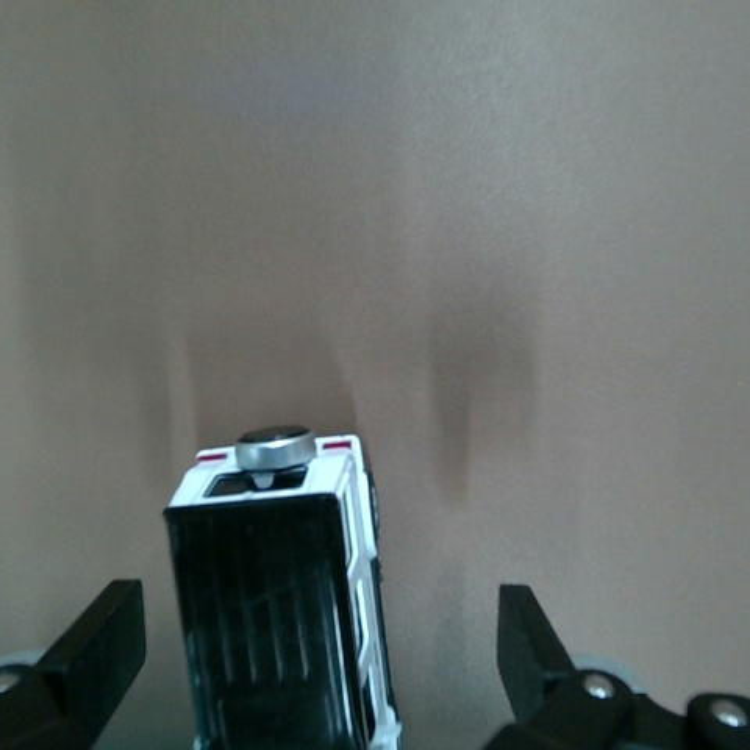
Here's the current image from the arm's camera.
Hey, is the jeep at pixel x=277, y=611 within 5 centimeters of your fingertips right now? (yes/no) yes
